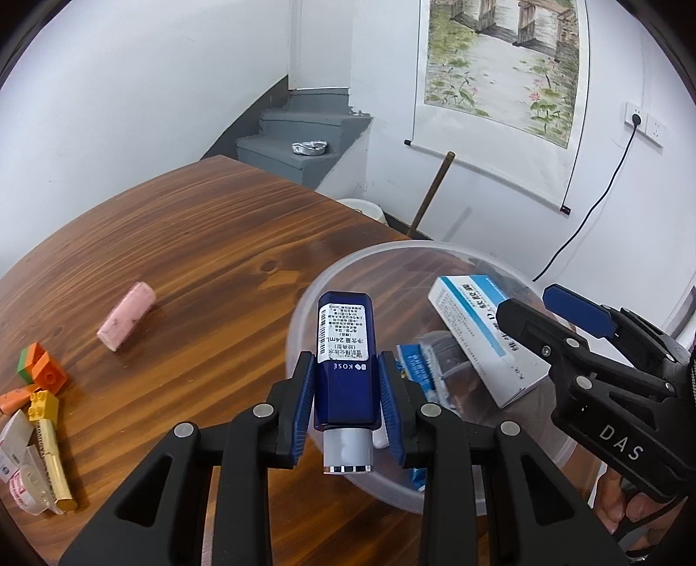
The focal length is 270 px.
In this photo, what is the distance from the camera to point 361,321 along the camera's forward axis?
4.86 inches

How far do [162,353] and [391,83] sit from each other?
1383 millimetres

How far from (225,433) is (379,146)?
4.768 ft

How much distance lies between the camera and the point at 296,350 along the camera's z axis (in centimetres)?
15.4

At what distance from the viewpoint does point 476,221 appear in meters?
1.038

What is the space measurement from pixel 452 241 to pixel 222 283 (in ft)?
3.806

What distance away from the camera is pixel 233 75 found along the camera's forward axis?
50.48 inches

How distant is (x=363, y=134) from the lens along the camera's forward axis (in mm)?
1243

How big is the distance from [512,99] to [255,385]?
1.121 metres

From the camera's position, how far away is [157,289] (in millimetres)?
237

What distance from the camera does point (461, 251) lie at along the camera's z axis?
240 millimetres

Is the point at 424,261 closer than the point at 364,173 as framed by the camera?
Yes

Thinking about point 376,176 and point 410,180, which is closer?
point 410,180

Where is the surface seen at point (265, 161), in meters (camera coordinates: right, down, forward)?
(-0.466, -0.778, 1.412)

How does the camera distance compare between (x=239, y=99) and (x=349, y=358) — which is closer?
(x=349, y=358)

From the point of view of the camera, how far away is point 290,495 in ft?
0.385

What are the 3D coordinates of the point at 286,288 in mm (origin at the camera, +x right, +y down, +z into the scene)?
(-52, -4, 243)

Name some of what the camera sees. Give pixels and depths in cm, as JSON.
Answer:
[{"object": "dark blue bottle", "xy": [346, 362], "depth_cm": 11.0}, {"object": "pink eraser", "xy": [126, 315], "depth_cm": 18.0}, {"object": "wooden table", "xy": [209, 244], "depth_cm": 29.8}]
